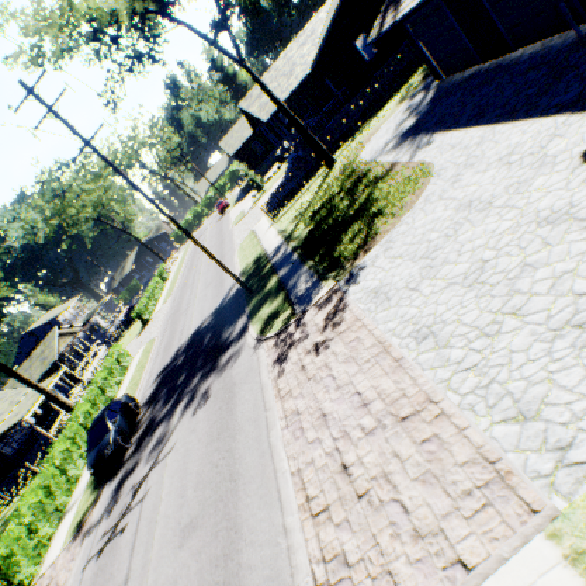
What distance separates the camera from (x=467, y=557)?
4931 mm

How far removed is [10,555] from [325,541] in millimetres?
15332

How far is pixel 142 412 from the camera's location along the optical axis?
2148cm

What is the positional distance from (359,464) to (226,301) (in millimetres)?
18053

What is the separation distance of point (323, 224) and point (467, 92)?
281 inches

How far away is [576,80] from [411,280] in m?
6.39

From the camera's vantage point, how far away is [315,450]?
8.56 meters

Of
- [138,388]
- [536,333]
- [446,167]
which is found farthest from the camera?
[138,388]

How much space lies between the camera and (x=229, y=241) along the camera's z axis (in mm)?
41126

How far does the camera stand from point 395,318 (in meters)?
10.1

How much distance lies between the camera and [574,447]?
16.8 feet

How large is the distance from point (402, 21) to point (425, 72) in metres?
5.93

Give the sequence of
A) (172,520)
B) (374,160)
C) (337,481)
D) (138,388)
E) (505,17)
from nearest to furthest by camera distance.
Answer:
(337,481) → (172,520) → (505,17) → (374,160) → (138,388)

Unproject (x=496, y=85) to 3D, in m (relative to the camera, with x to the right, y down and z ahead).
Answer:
(6.69, -6.71, 16.28)

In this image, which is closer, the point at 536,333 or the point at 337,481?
the point at 536,333

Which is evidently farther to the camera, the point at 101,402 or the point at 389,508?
the point at 101,402

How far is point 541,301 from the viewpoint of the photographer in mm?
7243

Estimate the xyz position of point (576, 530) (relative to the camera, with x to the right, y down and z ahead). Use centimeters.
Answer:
(284, 240, 435)

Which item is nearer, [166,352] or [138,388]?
[138,388]

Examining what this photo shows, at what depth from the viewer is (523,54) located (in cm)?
1647

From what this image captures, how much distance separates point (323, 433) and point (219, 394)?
7.02 metres

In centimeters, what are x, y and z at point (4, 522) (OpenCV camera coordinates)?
(-2066, 1642, 2938)

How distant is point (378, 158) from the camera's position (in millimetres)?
21380
